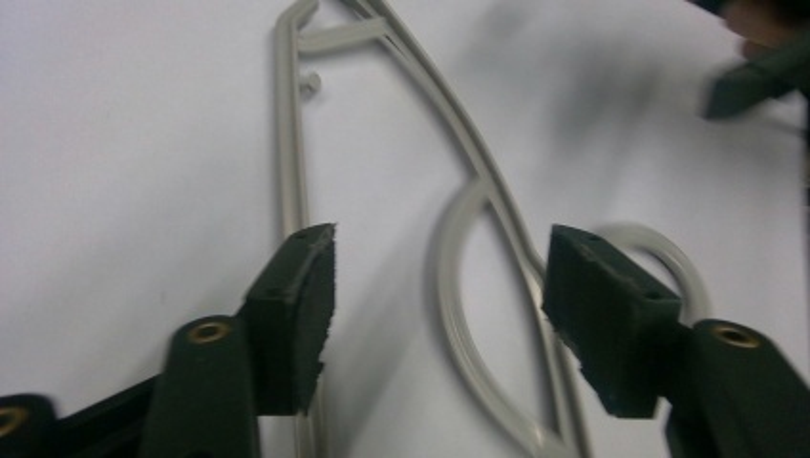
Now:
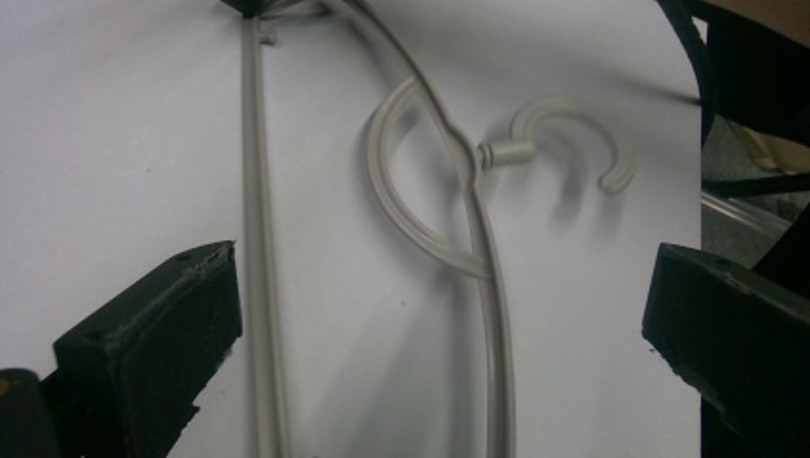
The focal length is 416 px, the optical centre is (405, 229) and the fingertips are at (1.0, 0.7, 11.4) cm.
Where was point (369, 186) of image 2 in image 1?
[438, 324]
